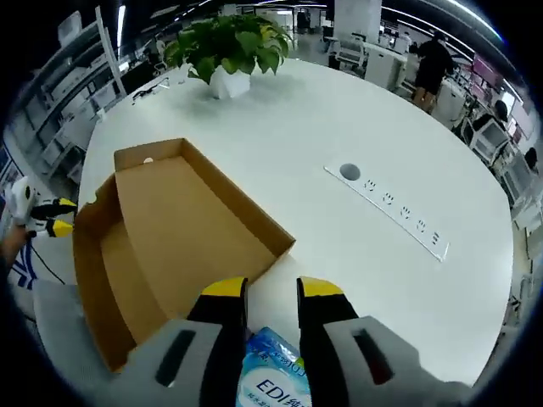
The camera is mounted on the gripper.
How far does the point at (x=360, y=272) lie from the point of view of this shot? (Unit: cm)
21.1 cm

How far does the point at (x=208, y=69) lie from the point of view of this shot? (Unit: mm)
324 mm

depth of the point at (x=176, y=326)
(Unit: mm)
52 mm

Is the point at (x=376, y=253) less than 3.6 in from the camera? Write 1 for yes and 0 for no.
0

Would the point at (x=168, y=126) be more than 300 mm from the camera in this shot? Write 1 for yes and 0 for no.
1

